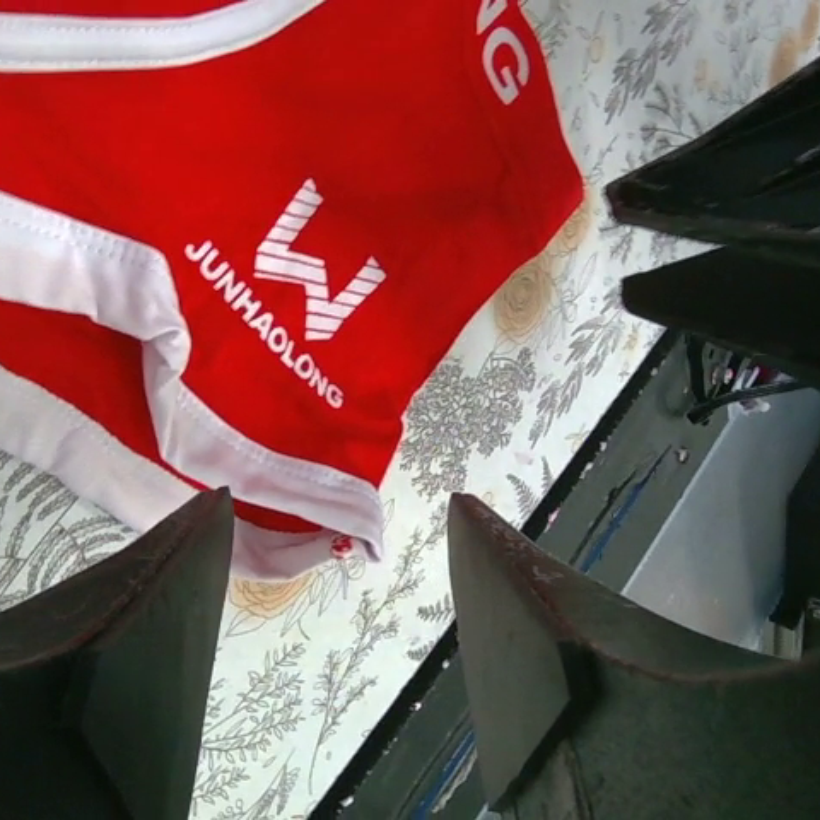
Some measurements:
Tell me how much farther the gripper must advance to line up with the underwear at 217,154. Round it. 8 centimeters
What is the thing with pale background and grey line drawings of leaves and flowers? A botanical-patterned covering under the garment
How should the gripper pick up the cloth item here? Pinch a raised fold of the fabric gently and lift it slowly so it doesn't snag or drag the surface beneath.
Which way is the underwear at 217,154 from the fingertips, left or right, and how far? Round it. left 3 centimeters
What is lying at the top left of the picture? It is a red fabric garment with white trim and white printed lettering.
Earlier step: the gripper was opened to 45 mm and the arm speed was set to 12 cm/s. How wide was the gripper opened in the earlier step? 45 mm
